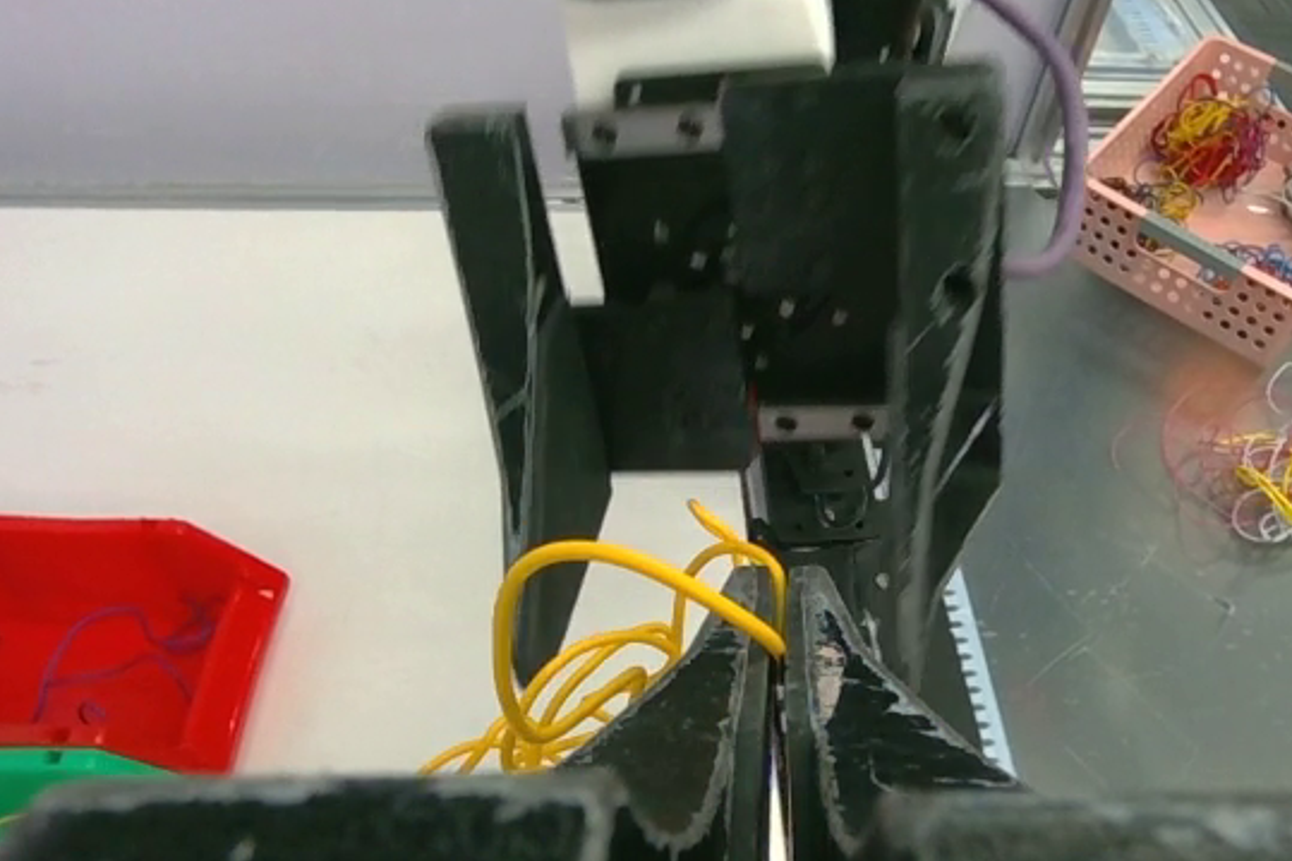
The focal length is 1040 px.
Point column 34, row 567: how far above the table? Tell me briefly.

Its height is 4.7 centimetres.

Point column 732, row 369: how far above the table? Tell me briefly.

Its height is 36.4 centimetres.

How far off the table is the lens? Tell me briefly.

The camera is at 55.9 centimetres.

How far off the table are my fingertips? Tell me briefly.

The drop is 42.9 centimetres.

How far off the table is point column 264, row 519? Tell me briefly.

Its height is 0.0 centimetres.

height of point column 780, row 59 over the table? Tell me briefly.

It's 42.7 centimetres up.

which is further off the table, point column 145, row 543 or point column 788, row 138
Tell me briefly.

Point column 788, row 138 is higher.

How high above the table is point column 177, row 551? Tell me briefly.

It's 6.3 centimetres up.

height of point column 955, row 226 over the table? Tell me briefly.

Its height is 42.2 centimetres.

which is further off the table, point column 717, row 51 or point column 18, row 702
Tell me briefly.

Point column 717, row 51 is higher.

